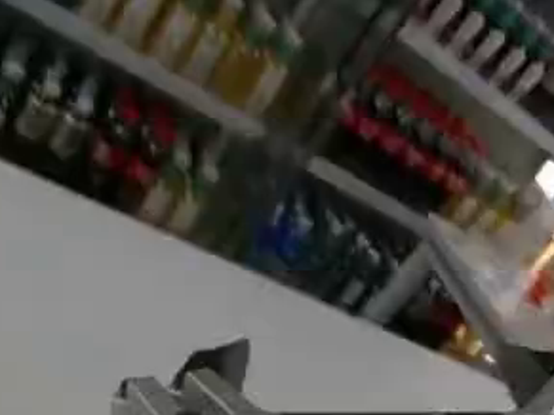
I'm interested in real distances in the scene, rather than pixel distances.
Point (x=18, y=48) and point (x=387, y=313) are 0.97 metres apart.
In this photo, of point (x=296, y=46) and point (x=330, y=269), the one closer to the camera is point (x=296, y=46).
The distance from the camera to point (x=374, y=261) comes out to 1.59 metres.
Measured in 3D, the distance from point (x=296, y=46) to point (x=330, y=269) is 0.56 metres.
As the crow flies, point (x=374, y=261) to point (x=492, y=113) is 0.65 metres.
